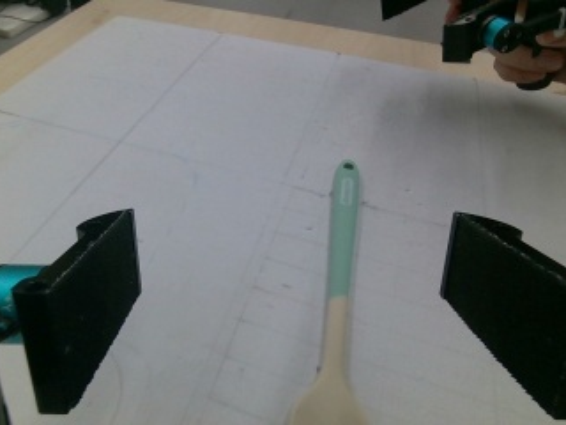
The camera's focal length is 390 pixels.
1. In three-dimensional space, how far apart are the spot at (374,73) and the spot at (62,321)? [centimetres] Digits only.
35.9
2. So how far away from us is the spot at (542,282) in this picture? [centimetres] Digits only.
7.3
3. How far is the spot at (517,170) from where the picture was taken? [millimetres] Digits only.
286
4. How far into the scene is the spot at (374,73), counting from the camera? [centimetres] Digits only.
36.7
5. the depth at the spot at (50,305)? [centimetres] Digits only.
6.1
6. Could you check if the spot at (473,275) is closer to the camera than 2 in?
No
